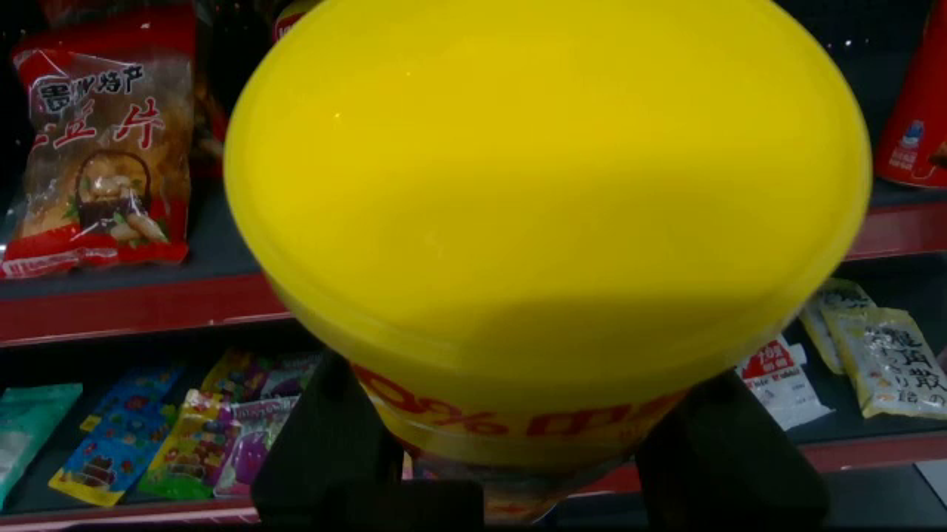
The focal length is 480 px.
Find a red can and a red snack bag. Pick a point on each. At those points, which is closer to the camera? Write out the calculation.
Red can: pixel (912, 147), depth ≈ 36.7 cm
Red snack bag: pixel (104, 71), depth ≈ 44.9 cm
Comparison: 36.7 < 44.9
Closer to the camera: red can
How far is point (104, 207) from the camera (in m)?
0.412
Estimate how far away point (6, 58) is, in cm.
54.5
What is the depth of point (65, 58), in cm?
45.5
